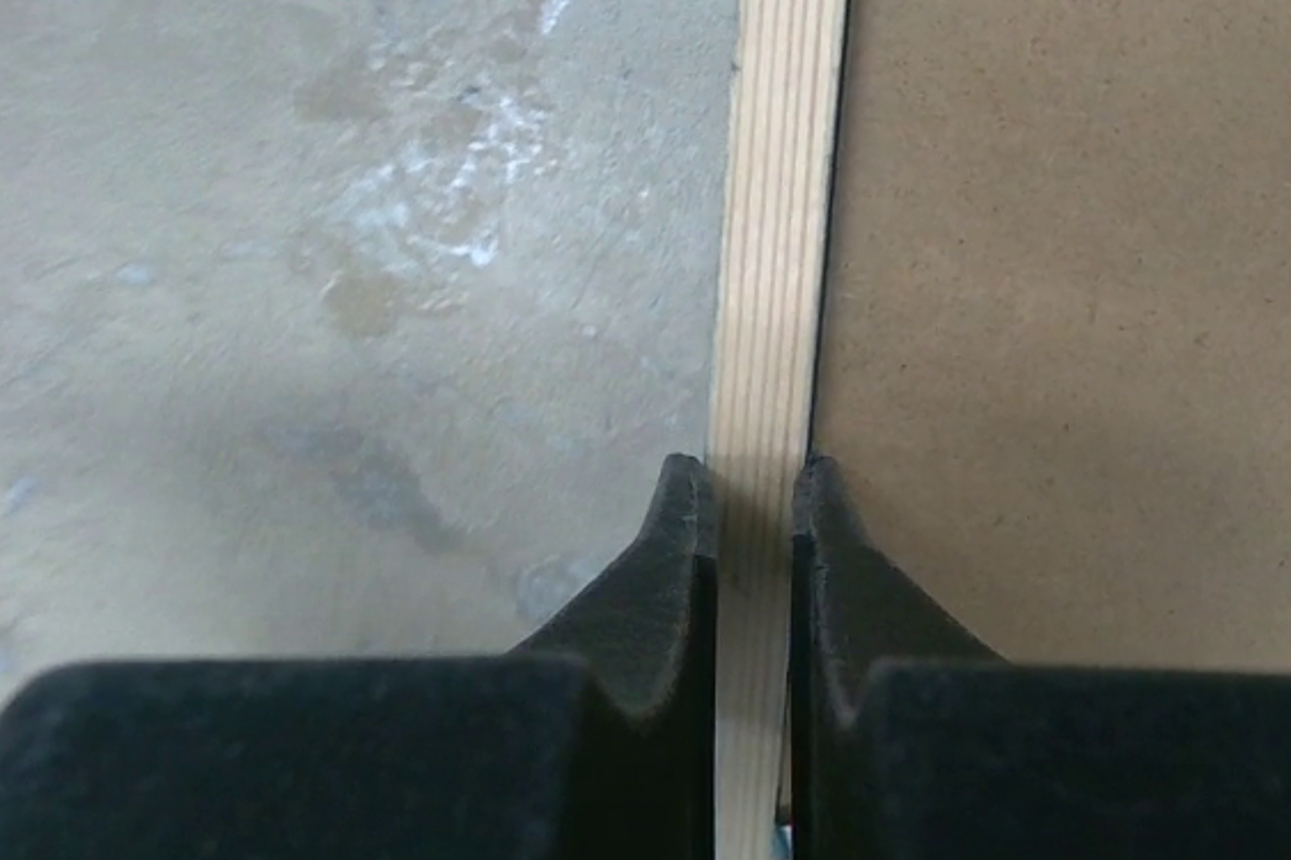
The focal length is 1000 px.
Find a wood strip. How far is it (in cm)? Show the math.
Location: (787, 40)
Edge pixels: (713, 353), (816, 362)
Size in the image = √((816 − 713)² + (362 − 353)²) = 103 px
Physical size ≈ 1.7 cm
Distance = focal length × physical size ÷ size in the image = 1000 × 1.7 ÷ 103 = 16.5 cm
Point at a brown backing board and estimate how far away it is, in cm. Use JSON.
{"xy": [1273, 377], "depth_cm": 16.3}
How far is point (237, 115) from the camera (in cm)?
17.5
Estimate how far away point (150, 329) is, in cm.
18.4
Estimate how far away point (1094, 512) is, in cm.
16.9
